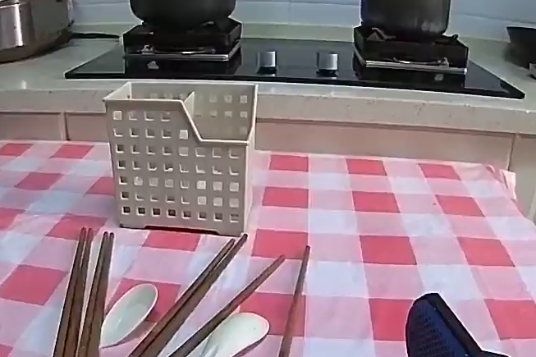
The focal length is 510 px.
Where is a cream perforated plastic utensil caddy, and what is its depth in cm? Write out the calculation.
Pixel: (178, 141)
Opposite edges: (111, 157), (253, 159)
Apparent size = √((253 − 111)² + (159 − 157)²) = 142 px
True size ≈ 14.8 cm
Depth = focal length × true size / apparent size = 510 × 14.8 / 142 = 53.2 cm
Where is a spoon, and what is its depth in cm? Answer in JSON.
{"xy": [237, 333], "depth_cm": 37.4}
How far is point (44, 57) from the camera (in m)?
1.097
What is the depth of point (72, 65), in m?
0.974
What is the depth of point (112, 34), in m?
1.285
